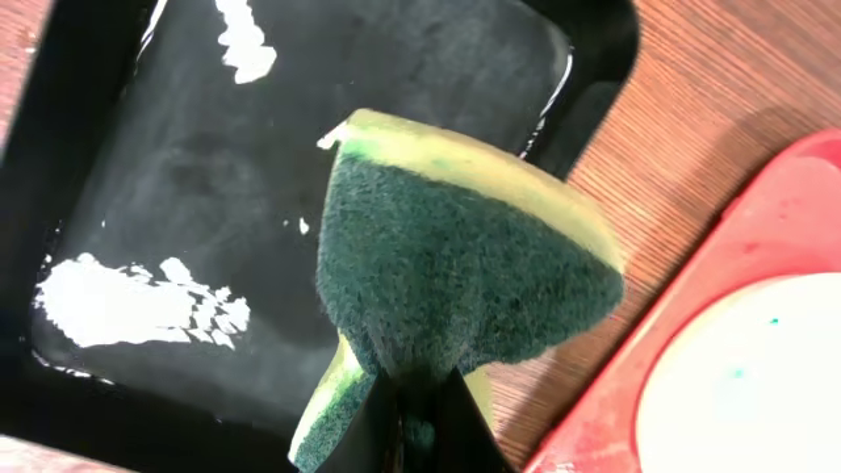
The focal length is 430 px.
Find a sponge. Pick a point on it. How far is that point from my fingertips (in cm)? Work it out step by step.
Where the fingertips would meet: at (417, 388), depth ≈ 9.5 cm
Sponge: at (468, 275), depth ≈ 8.1 cm
Ahead = object depth - fingertip depth = 8.1 - 9.5 = -1.4 cm
Right of the fingertips ≈ 1.0 cm
Down from the fingertips ≈ -2.7 cm
Total distance = sqrt(ahead^2 + right^2 + down^2) = sqrt((-1.4)^2 + 1.0^2 + (-2.7)^2) = 3.2 cm
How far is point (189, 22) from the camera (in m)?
0.175
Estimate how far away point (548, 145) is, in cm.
19.7
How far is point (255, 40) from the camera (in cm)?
18.0
